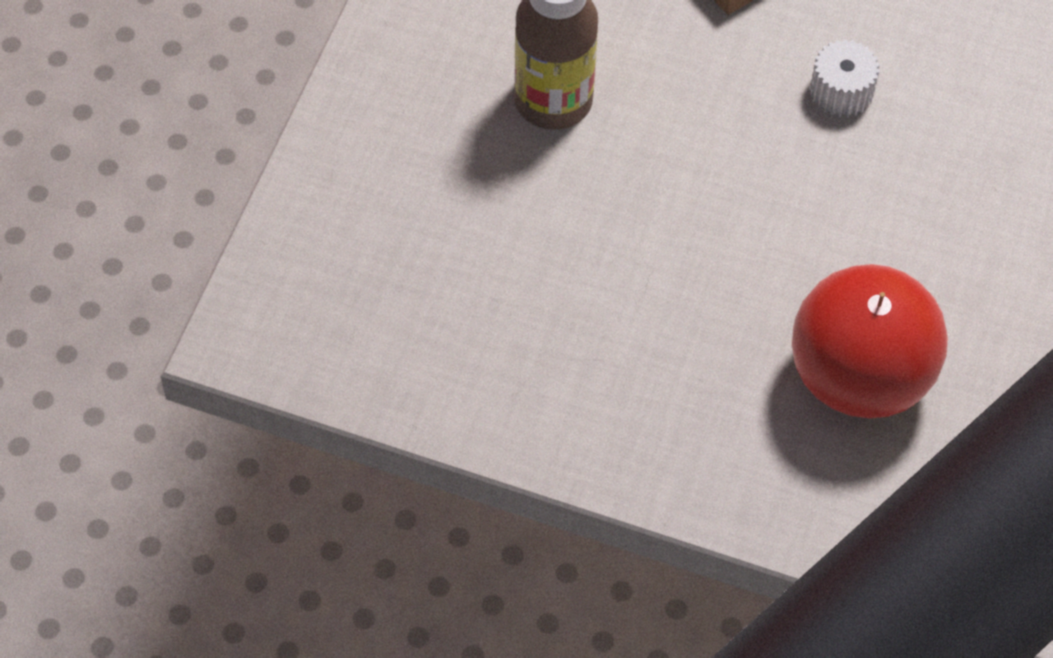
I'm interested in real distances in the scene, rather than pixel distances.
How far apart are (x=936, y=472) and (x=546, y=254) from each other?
26.17 inches

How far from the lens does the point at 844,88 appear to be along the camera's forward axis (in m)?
1.297

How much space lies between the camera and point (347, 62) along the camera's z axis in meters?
1.330

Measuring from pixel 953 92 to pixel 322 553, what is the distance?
2.798ft

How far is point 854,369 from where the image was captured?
116.9 cm

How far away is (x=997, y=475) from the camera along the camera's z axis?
23.78 inches

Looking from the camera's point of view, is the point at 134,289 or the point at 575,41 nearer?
the point at 575,41

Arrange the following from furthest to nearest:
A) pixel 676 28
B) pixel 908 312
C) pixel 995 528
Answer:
pixel 676 28 → pixel 908 312 → pixel 995 528

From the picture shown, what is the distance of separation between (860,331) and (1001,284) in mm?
133

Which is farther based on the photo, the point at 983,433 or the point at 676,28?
the point at 676,28

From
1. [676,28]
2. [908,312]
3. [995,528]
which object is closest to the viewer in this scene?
[995,528]

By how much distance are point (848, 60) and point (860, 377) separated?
8.67 inches

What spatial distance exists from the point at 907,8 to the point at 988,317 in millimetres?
205

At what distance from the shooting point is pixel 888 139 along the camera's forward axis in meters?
1.309

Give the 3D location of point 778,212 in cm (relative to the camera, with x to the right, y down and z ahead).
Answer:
(13.6, -6.3, 128.4)

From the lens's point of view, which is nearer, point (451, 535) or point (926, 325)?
point (926, 325)

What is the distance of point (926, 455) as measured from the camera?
121.2cm

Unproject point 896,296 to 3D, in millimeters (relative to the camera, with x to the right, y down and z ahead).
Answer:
(183, -16, 1176)

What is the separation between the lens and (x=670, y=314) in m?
1.251

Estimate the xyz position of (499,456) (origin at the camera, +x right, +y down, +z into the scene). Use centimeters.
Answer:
(-1.4, 6.5, 120.8)

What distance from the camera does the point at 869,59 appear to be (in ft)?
4.286

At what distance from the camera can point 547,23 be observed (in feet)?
4.061

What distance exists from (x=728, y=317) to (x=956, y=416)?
0.423 ft
